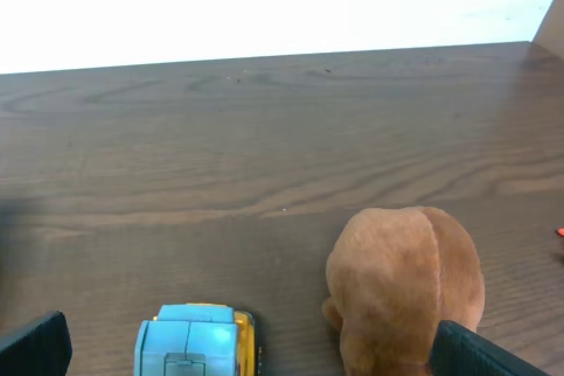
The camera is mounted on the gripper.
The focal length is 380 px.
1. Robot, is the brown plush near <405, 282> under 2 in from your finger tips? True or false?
false
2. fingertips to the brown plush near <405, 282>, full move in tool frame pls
right: 3.0 in, down: 1.5 in and forward: 3.2 in
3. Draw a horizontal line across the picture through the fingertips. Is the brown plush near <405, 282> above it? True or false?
true
